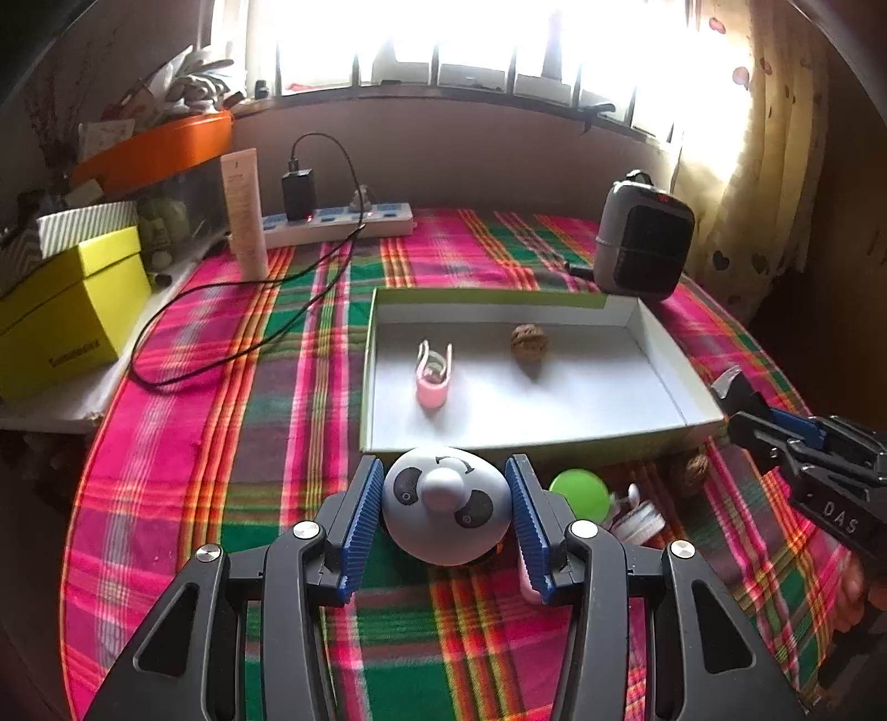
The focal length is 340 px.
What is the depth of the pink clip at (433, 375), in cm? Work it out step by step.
Real size ≈ 2.2 cm
Endpoints: (415, 373), (449, 377)
Size in the image = √((449 − 415)² + (377 − 373)²) = 34 px
Distance from the camera = focal length × real size ÷ size in the image = 340 × 2.2 ÷ 34 = 22.0 cm
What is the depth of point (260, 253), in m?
0.307
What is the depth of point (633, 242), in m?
0.298
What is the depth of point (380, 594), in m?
0.137
